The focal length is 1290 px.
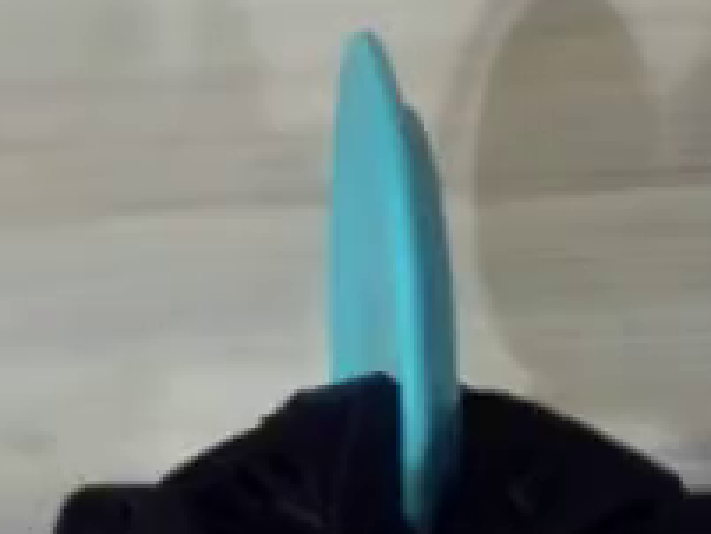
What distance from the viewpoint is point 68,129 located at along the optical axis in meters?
0.419

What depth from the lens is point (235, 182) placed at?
0.413 metres

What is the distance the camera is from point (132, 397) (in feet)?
1.418

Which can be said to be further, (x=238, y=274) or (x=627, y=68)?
(x=238, y=274)

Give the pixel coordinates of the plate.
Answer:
(387, 274)

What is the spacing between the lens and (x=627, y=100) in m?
0.389

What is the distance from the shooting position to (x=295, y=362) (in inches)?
16.58

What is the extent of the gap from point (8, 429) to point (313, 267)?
0.121m

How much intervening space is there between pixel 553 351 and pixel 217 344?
4.29 inches

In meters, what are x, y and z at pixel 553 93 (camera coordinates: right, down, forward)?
(0.060, -0.052, 0.392)

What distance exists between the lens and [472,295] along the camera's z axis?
408 millimetres

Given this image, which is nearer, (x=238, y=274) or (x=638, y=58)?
(x=638, y=58)

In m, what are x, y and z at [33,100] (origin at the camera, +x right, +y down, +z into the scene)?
(-0.102, -0.053, 0.419)

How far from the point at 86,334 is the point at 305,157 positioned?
9.6 cm

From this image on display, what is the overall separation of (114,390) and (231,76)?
0.112m

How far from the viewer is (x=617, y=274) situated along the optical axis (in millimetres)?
399

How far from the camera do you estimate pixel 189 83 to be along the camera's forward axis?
41.0cm
